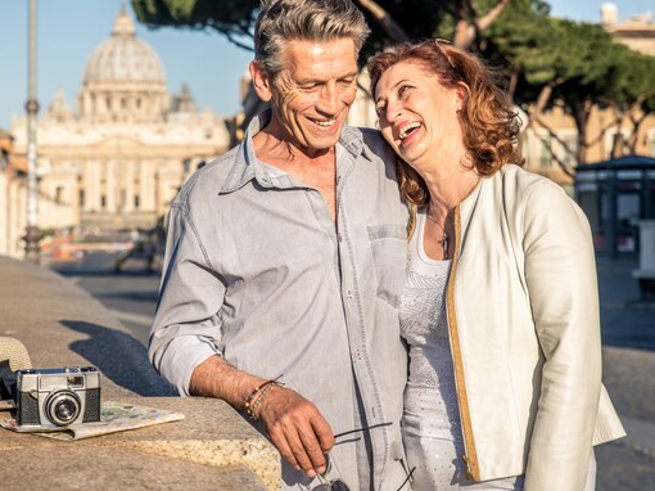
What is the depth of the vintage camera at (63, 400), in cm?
226.0
